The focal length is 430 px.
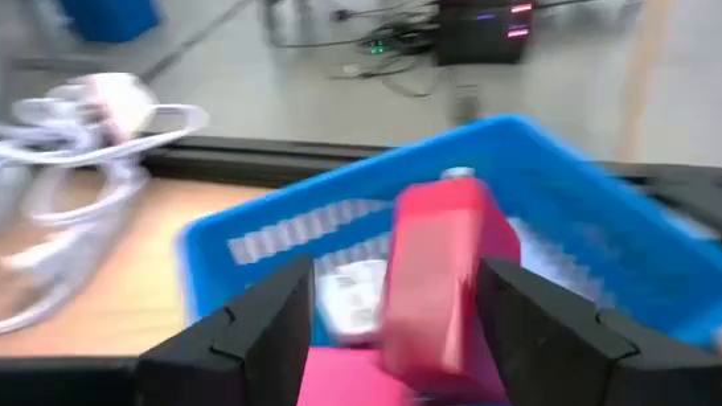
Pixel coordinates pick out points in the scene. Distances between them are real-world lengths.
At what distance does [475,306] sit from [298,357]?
0.049 m

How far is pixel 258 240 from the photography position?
0.176 meters

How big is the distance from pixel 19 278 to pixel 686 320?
301 mm

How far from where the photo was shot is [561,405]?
0.230 ft

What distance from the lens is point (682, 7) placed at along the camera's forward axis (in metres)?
2.378

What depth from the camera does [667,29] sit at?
2196mm

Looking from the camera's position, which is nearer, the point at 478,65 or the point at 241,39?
the point at 478,65

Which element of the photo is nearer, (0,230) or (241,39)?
(0,230)

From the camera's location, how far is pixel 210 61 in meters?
2.487

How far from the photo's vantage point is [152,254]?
0.751 feet

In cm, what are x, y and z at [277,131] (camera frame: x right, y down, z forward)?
(-36.8, -31.1, 185.3)

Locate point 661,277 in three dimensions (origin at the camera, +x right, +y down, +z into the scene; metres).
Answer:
(0.101, 0.025, 0.145)

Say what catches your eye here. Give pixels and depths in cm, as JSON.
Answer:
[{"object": "red block", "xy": [437, 281], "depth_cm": 11.5}]

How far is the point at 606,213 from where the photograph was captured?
6.35 inches

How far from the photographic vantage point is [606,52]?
2.086m

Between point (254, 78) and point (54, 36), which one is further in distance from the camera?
point (54, 36)

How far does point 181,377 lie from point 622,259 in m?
0.162

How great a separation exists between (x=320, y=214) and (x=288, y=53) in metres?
2.456
